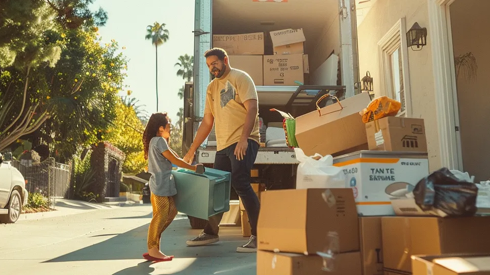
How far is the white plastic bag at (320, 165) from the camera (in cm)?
275.4
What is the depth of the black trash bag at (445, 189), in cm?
205.7
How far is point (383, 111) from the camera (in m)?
3.01
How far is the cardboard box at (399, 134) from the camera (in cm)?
285.2
